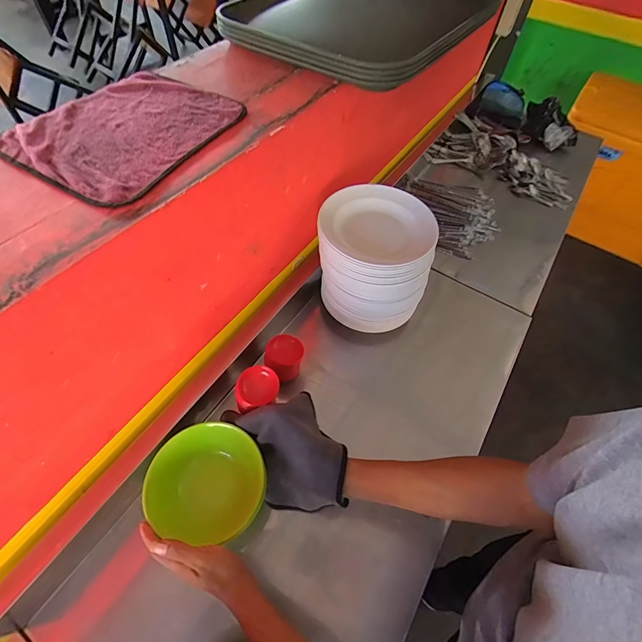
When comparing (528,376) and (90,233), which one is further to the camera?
(528,376)

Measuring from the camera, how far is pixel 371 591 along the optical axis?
0.640m

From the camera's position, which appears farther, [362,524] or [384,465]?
[362,524]

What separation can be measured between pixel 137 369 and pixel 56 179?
0.263m

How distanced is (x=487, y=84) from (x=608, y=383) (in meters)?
1.594

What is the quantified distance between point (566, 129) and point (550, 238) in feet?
1.444

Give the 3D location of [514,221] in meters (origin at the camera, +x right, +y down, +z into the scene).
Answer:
(0.664, -0.340, 1.197)

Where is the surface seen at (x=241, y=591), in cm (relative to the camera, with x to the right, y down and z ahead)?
(-9.4, 32.1, 41.4)

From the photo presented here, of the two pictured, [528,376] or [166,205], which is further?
[528,376]

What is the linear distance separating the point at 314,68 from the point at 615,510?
0.710 metres

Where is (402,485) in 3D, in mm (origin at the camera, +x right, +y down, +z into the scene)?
(110, 222, 471)

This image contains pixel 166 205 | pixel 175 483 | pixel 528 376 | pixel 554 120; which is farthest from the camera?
pixel 528 376

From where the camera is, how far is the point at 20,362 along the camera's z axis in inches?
13.92

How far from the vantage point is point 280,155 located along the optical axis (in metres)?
0.562

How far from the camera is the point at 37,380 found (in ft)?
1.252

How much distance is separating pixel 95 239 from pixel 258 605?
1.479ft

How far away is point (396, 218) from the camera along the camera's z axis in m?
0.709

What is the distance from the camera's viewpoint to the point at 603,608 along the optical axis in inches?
8.90

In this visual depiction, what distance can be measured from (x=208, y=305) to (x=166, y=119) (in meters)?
0.282

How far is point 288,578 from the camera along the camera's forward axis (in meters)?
0.670

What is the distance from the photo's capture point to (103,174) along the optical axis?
16.78 inches

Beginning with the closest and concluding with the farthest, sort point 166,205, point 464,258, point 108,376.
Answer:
point 166,205, point 108,376, point 464,258

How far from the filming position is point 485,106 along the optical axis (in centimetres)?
137.8
